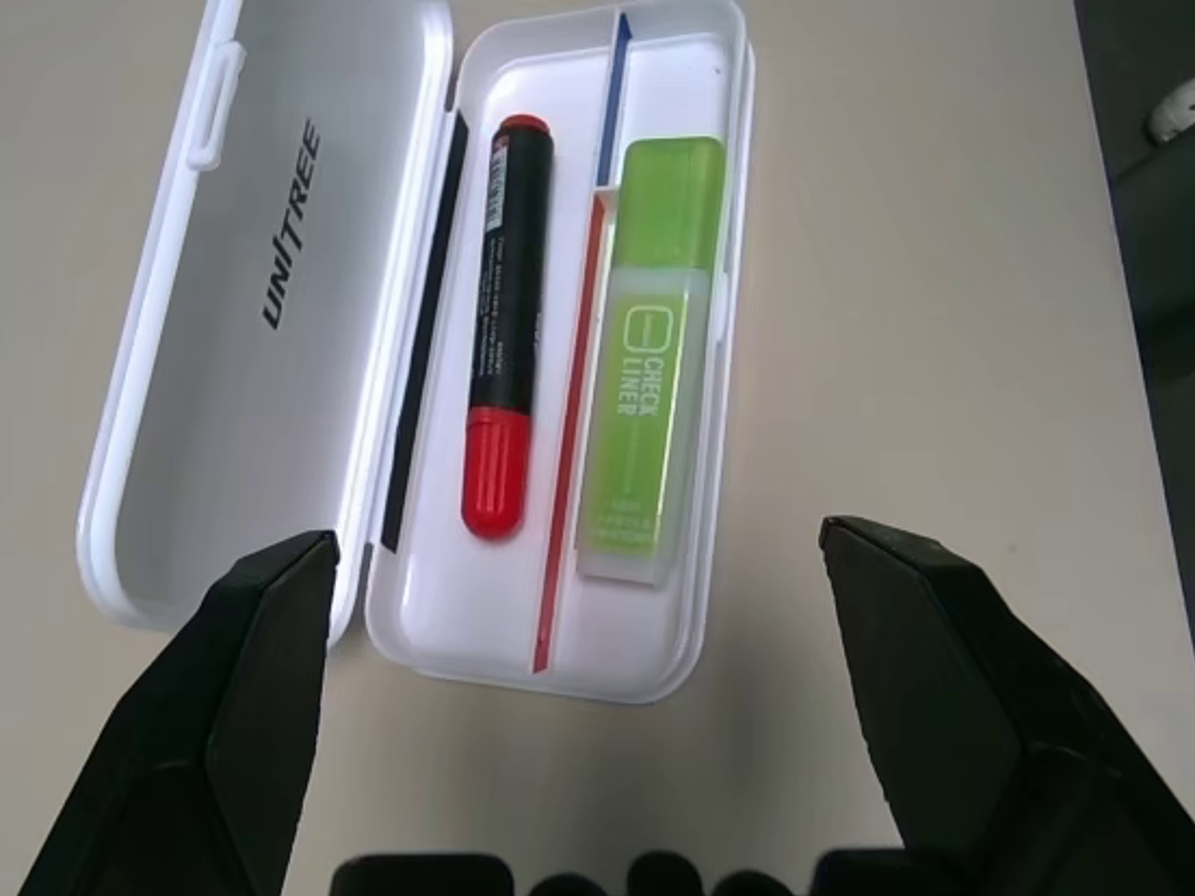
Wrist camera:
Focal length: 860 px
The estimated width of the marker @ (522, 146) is 1.7 cm.
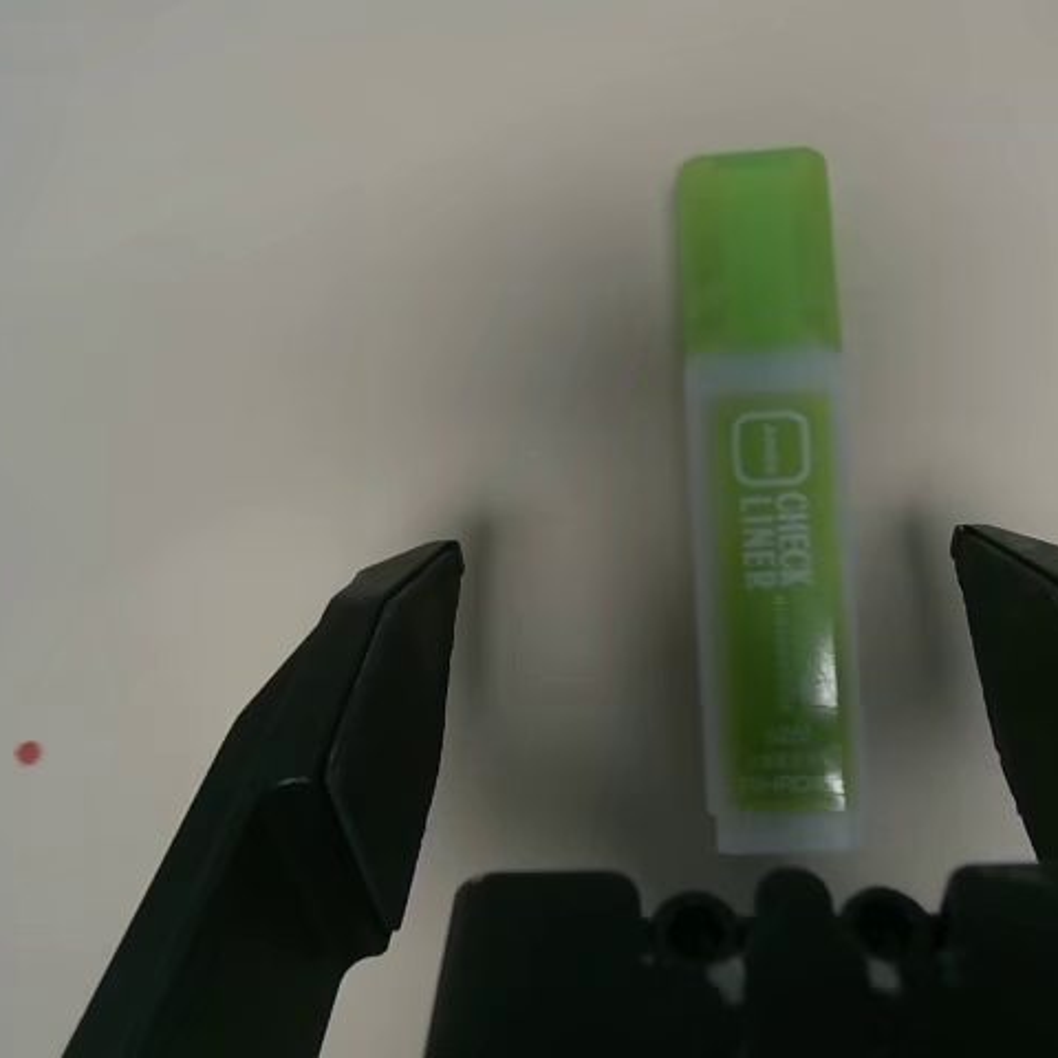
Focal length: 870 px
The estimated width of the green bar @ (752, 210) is 2.5 cm.
